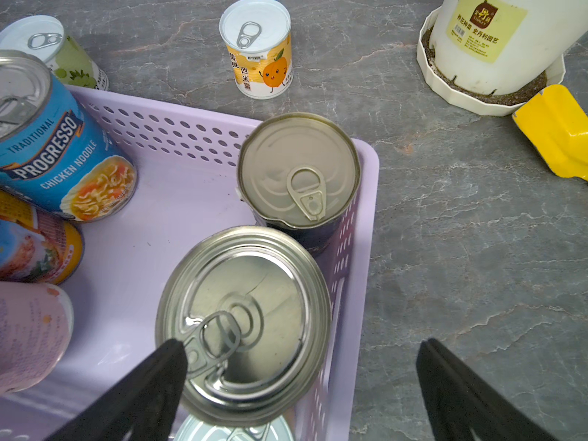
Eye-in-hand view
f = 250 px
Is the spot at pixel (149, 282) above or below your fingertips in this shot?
above
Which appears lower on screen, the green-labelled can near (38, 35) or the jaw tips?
the jaw tips
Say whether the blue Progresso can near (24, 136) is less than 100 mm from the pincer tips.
no
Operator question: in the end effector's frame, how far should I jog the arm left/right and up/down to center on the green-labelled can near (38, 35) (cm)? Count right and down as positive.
-27.7, -12.8
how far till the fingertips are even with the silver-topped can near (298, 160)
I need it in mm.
87
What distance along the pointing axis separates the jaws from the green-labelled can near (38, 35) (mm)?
245
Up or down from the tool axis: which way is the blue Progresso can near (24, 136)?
up
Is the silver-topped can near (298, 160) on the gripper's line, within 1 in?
no
